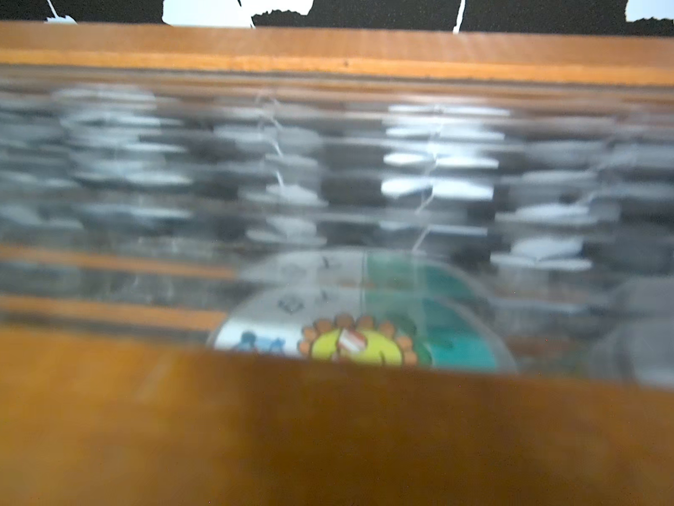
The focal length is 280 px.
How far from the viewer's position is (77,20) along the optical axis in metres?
0.31

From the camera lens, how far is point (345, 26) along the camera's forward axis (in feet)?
0.91

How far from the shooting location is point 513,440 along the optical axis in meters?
0.06

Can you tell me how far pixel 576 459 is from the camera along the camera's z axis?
0.06 metres

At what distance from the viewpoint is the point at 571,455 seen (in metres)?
0.06

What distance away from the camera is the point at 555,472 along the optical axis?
0.06 metres

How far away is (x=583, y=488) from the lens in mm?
55

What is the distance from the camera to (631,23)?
0.787 feet

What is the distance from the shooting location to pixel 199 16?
0.29 meters
